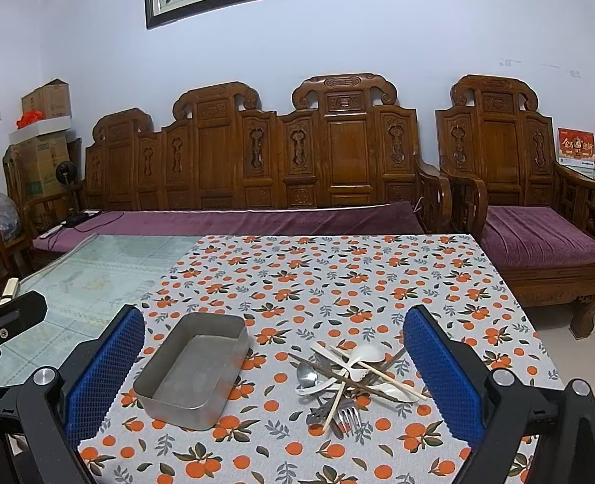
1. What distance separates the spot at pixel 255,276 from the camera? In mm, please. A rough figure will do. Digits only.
763
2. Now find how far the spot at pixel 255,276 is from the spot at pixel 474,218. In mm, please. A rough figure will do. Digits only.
727
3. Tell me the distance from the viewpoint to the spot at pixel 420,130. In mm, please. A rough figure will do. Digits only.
1456
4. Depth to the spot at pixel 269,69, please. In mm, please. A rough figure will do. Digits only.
1488
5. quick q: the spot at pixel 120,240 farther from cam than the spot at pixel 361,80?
No
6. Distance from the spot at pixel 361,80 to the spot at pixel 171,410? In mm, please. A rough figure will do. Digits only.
1529
